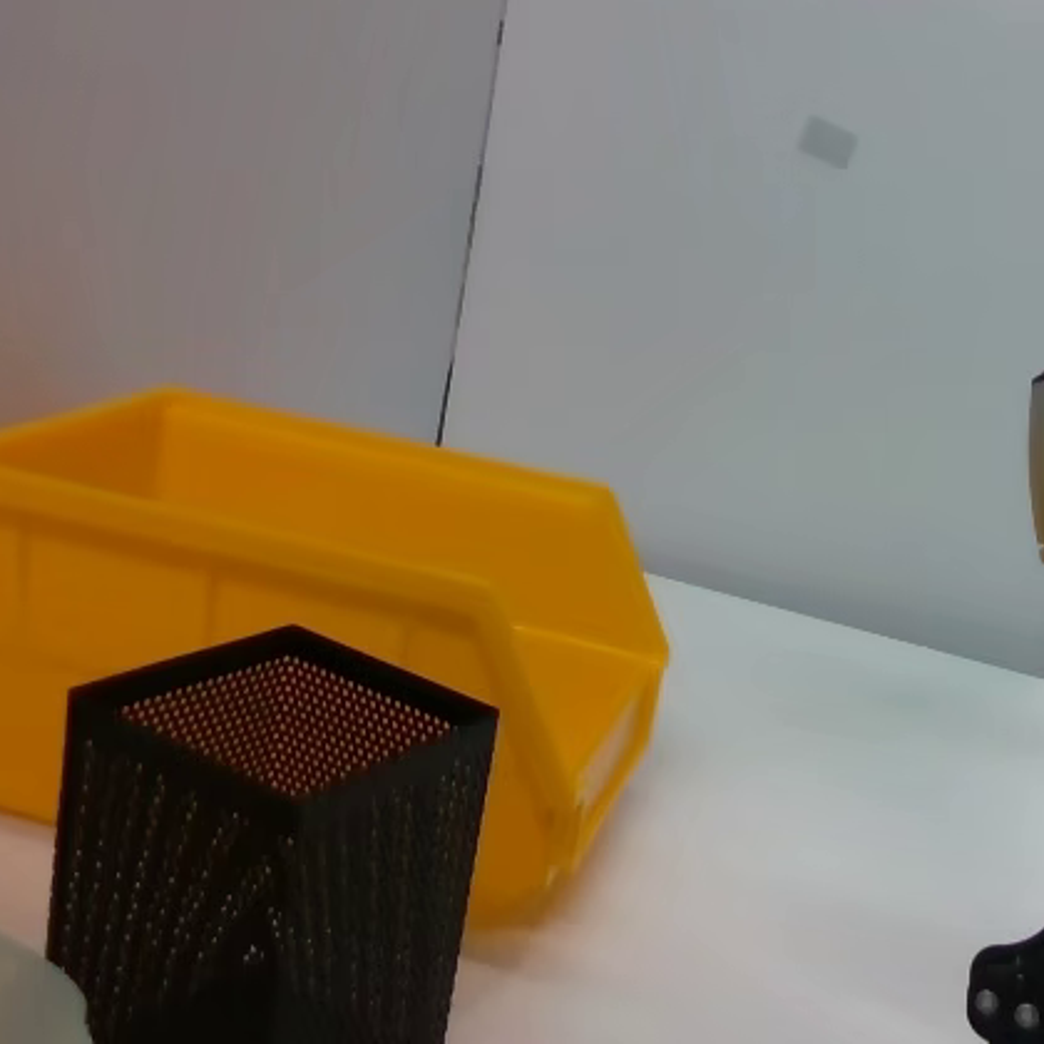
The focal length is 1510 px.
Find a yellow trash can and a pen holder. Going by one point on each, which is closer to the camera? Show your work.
Yellow trash can: at (294, 600), depth ≈ 45.1 cm
Pen holder: at (269, 868), depth ≈ 32.3 cm
Comparison: 32.3 < 45.1
Answer: pen holder
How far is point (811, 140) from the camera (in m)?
0.831
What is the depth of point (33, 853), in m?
0.476
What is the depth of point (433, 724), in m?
0.386
